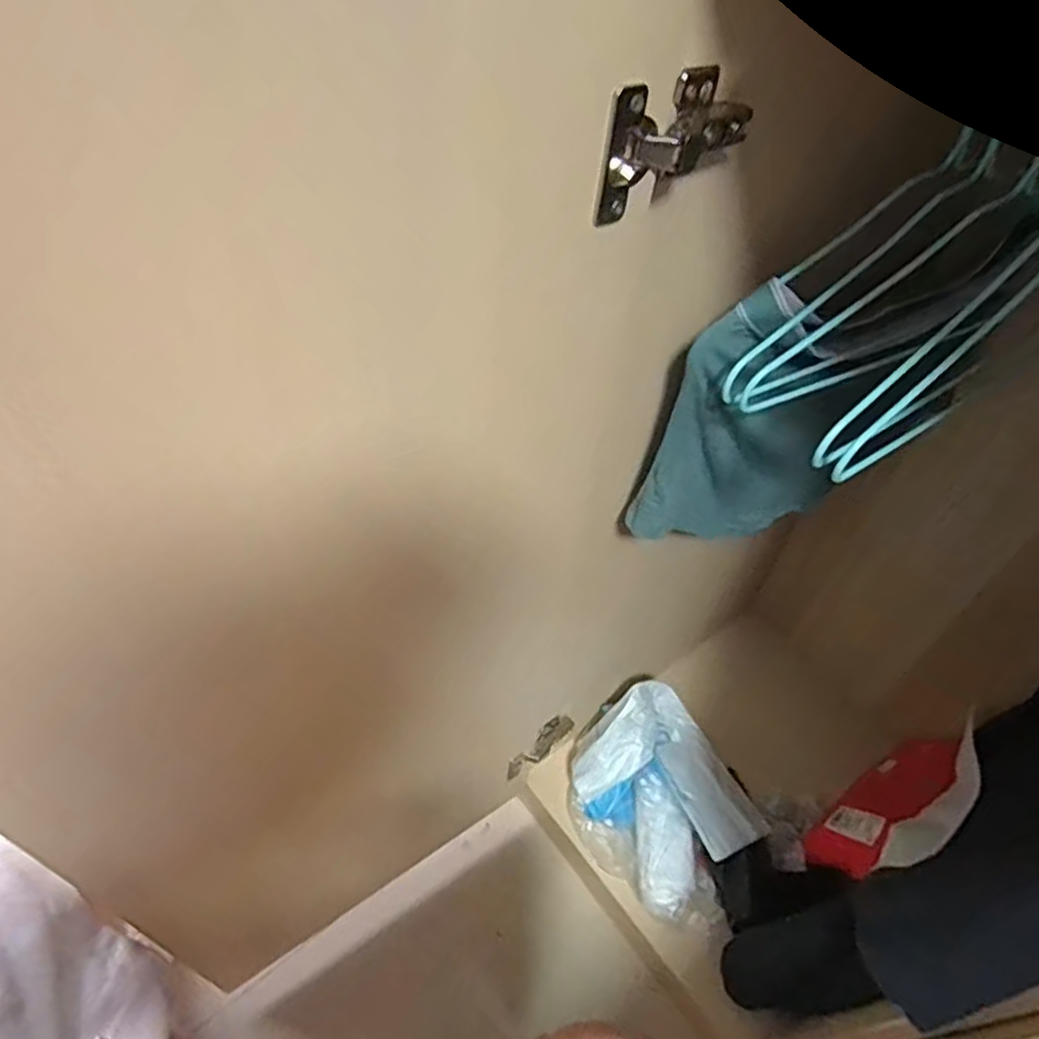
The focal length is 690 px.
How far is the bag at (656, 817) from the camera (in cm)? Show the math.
Edge pixels: (584, 732), (717, 919)
Physical size: about 30.0 cm
Apparent size = sqrt((717 - 584)^2 + (919 - 732)^2) = 229 px
Distance from the camera = focal length * physical size / apparent size = 690 * 30.0 / 229 = 90.4 cm
